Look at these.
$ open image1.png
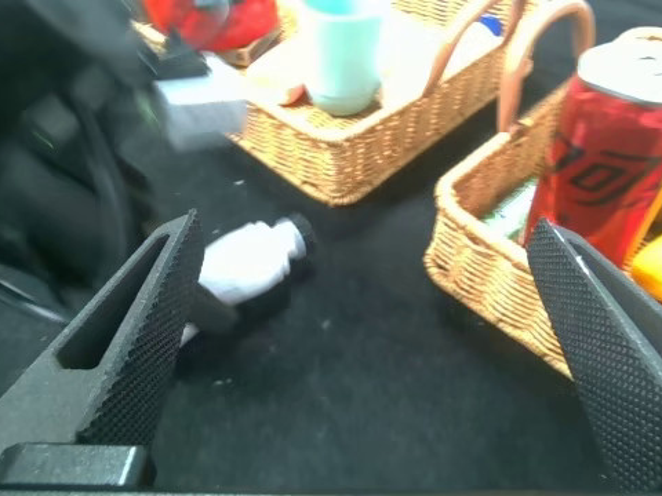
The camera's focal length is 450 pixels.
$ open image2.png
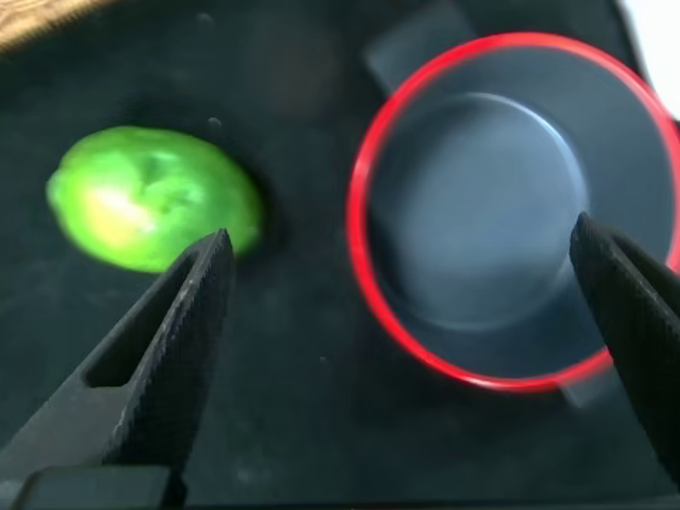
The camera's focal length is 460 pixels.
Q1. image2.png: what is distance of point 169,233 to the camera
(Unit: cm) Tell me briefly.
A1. Looks like 18.7 centimetres.

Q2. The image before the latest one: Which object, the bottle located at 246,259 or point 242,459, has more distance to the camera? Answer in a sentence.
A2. The bottle located at 246,259 is more distant.

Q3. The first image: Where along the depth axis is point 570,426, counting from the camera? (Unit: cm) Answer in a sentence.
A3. It's 24.1 centimetres away.

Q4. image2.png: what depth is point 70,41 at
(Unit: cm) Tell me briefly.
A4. About 23.2 centimetres from the camera.

